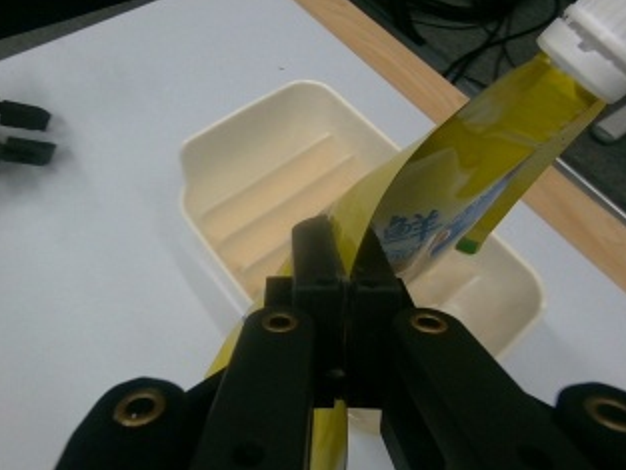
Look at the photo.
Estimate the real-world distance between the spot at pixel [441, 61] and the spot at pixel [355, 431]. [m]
1.415 m
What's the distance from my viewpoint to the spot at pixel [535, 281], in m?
0.275 m
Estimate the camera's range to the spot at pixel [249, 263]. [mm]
314 mm
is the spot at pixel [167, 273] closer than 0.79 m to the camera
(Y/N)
Y
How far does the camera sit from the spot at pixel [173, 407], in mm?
56 mm
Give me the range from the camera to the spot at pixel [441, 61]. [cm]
146.3 cm
